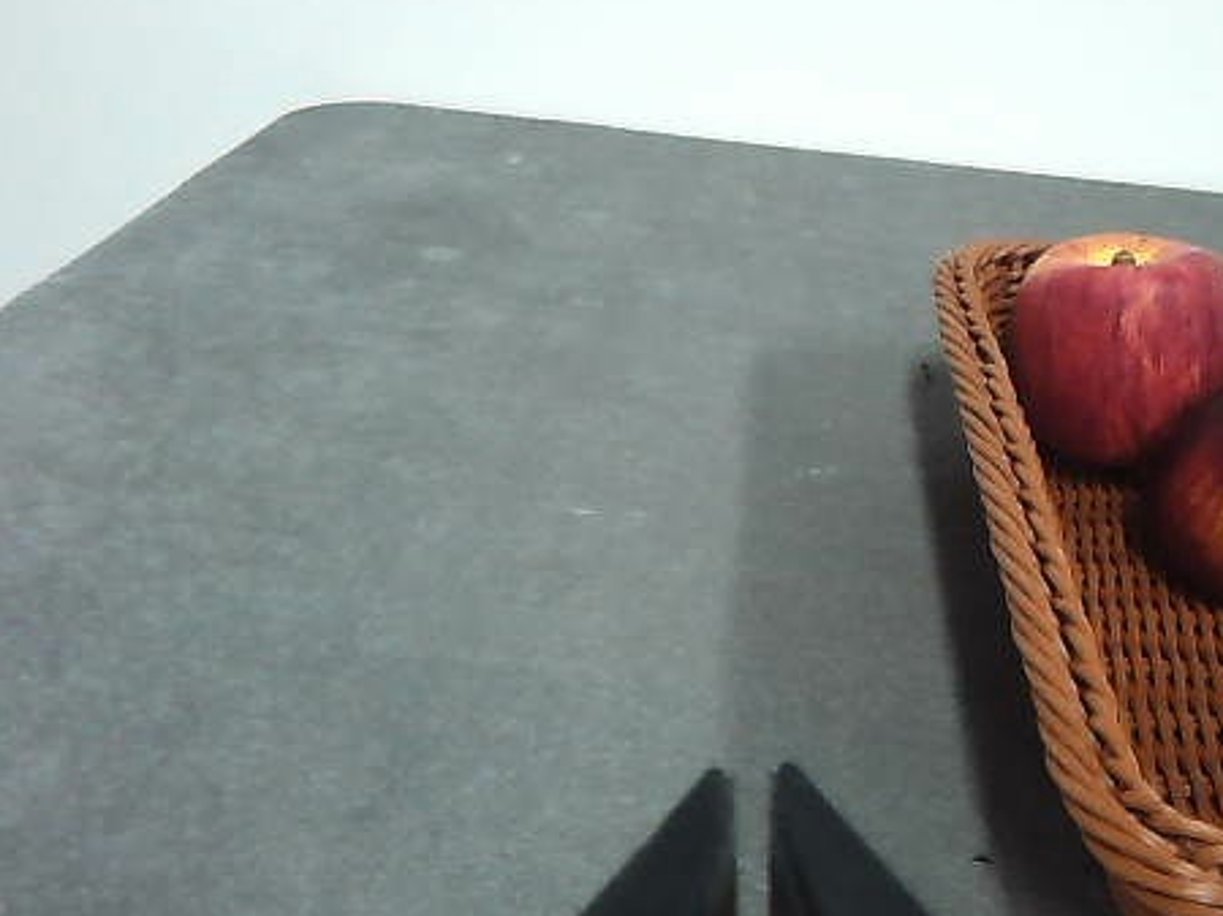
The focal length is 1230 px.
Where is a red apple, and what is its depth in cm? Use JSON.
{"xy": [1123, 335], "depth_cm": 36.2}
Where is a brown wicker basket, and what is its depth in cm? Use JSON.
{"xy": [1164, 689], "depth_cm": 31.6}
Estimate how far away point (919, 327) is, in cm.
51.7
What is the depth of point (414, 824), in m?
0.269
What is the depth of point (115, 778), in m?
0.273
